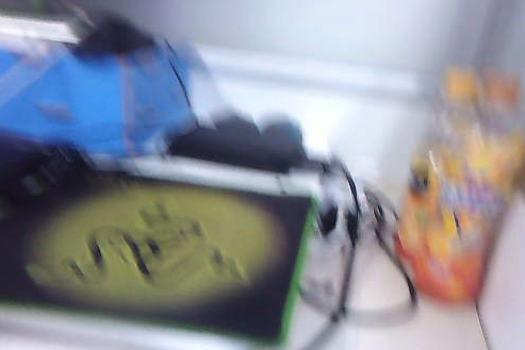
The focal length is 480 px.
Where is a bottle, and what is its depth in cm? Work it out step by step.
Position in the image: (466, 161)
Endpoints: (424, 293), (495, 76)
Size in pixels = sqrt((495 - 424)**2 + (293 - 76)**2) = 228 px
Actual size ~ 21.4 cm
Depth = focal length * actual size / size in pixels = 480 * 21.4 / 228 = 45.1 cm
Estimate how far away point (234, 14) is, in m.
0.70
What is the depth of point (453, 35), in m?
0.67
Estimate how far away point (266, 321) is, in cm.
33.6
